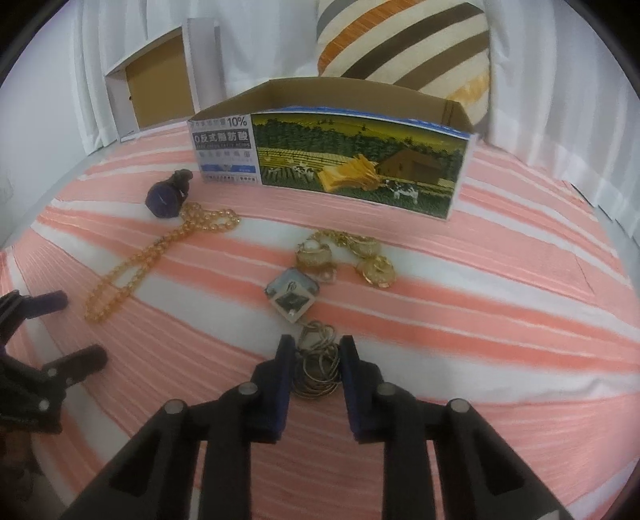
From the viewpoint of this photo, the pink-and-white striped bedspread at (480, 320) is 13.2 cm away.
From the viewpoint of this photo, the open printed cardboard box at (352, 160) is 18.5 cm away.
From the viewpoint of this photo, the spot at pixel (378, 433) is 6.2 cm away.
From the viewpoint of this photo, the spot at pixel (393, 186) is 19.0 cm away.
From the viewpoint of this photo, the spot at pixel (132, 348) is 12.1 cm away.
